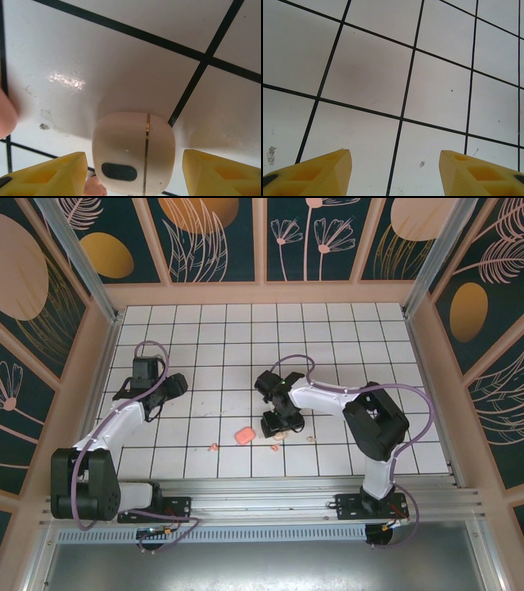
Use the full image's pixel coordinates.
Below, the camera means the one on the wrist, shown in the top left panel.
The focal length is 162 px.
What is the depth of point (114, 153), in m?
0.077
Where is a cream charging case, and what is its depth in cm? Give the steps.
Location: (130, 138)
Edges: (92, 152), (174, 155)
Span in the image = √((174 − 92)² + (155 − 152)²) = 82 px
Physical span ≈ 4.0 cm
Depth = focal length × physical span / span in the image = 162 × 4.0 / 82 = 7.9 cm
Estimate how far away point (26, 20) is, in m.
0.076
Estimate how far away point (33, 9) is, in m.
0.073
